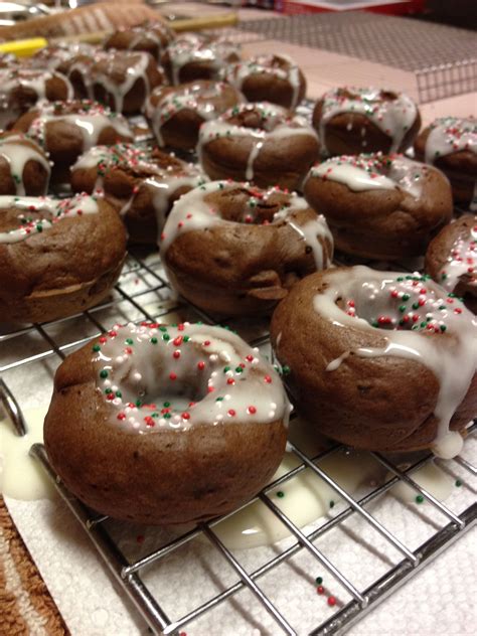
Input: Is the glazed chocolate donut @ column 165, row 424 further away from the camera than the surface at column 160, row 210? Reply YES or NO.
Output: NO.
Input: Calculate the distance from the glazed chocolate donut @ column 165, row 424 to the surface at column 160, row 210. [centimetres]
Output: 15.6
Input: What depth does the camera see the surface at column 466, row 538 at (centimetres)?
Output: 30.7
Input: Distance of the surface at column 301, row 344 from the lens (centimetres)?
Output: 32.2
